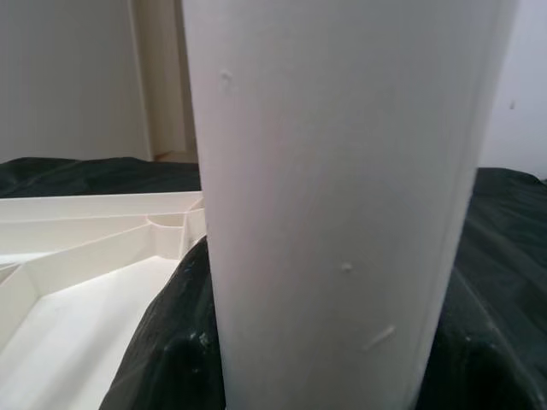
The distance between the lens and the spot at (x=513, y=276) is 27.3 centimeters.
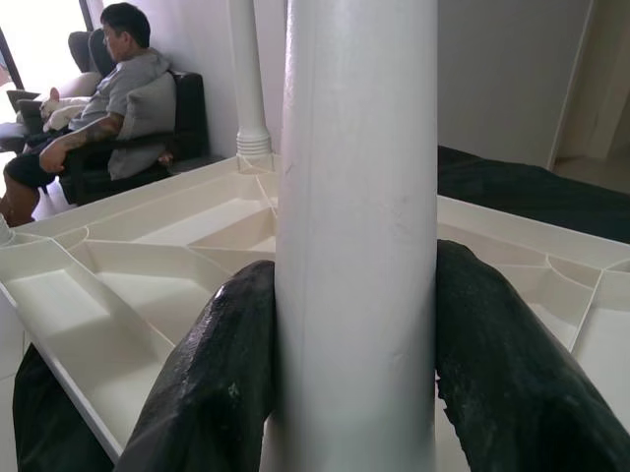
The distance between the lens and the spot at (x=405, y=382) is 7.3 centimeters.
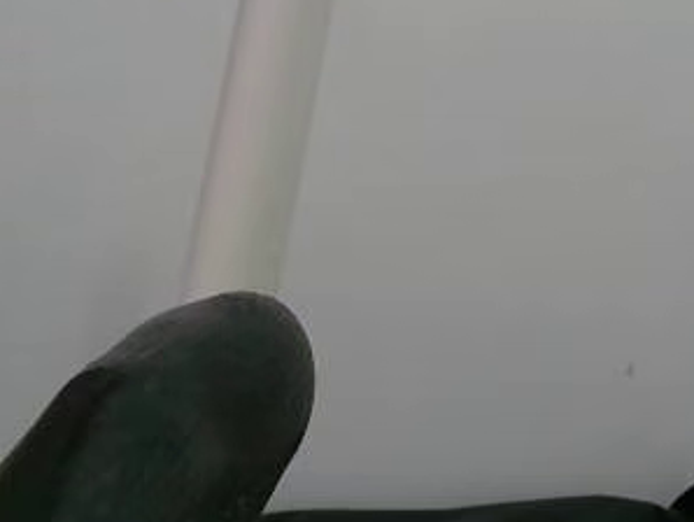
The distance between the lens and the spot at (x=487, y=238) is 54.2 centimeters.
